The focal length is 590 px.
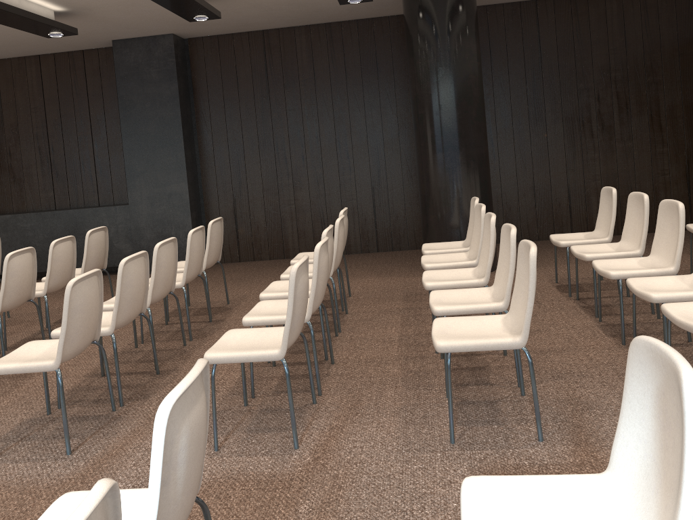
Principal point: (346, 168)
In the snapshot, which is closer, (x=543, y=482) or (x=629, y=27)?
(x=543, y=482)

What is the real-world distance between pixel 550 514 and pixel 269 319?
2.27 meters

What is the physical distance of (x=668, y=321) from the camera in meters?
3.21

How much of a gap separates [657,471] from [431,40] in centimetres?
512

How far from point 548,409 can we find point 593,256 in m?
1.76

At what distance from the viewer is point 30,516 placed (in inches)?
100

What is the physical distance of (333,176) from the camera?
26.5 ft

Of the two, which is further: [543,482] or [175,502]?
[543,482]

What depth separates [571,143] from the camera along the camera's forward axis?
25.5ft

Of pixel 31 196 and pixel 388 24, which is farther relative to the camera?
pixel 31 196

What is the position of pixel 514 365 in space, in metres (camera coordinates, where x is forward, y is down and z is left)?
(3.73, 1.24, -1.06)

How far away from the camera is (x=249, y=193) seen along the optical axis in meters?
8.20

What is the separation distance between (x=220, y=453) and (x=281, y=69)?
19.1 feet

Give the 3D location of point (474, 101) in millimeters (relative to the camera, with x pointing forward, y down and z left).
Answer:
(6211, -696, -1336)

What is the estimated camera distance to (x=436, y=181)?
20.5 ft

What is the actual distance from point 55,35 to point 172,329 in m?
3.37

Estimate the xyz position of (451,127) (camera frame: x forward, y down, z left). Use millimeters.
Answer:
(6157, -423, -1085)

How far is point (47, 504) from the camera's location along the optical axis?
8.65 ft

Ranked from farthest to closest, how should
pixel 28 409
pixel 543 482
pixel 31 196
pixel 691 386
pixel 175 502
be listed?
pixel 31 196 > pixel 28 409 > pixel 543 482 > pixel 175 502 > pixel 691 386

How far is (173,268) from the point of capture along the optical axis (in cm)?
450

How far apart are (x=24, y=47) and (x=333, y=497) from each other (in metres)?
7.41

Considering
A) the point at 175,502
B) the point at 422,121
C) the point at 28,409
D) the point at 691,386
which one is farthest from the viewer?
the point at 422,121

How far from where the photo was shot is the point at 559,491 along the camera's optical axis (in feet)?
5.34
